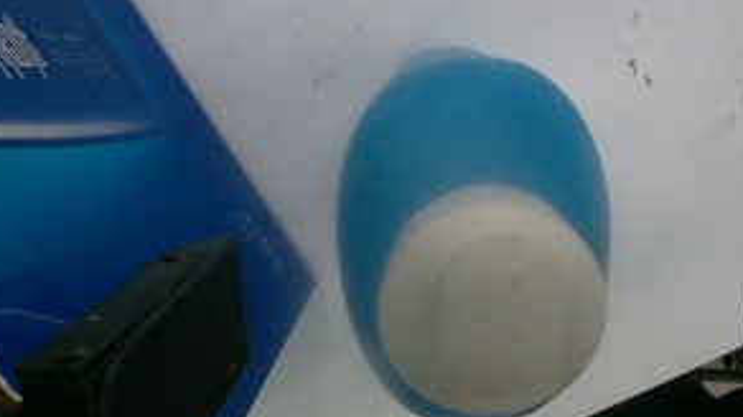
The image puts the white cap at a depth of 2.6 inches.
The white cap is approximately 1.2 inches in width.
